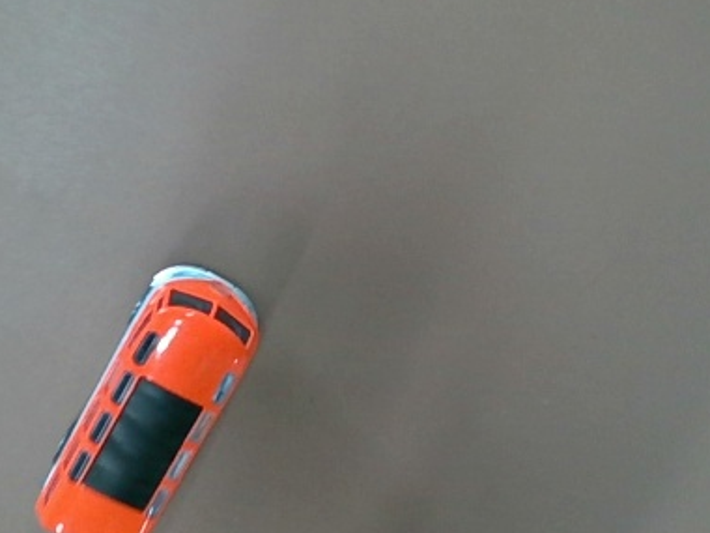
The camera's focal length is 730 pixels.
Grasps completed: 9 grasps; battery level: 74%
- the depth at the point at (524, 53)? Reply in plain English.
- 34.5 cm.
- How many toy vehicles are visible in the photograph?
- One toy vehicle
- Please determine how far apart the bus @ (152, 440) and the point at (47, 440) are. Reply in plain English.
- About 7.2 cm apart.
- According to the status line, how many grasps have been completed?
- 9 grasps
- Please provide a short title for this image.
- Orange Toy Bus on a Plain Surface
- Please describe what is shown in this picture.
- An orange toy vehicle with a dark panel on its roof rests on a plain greyish-brown surface, partly cut off at the lower edge of the picture.
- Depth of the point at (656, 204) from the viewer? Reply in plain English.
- Its depth is about 37.1 cm.
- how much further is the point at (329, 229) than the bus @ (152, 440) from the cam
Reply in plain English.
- Looks like 5.8 cm.
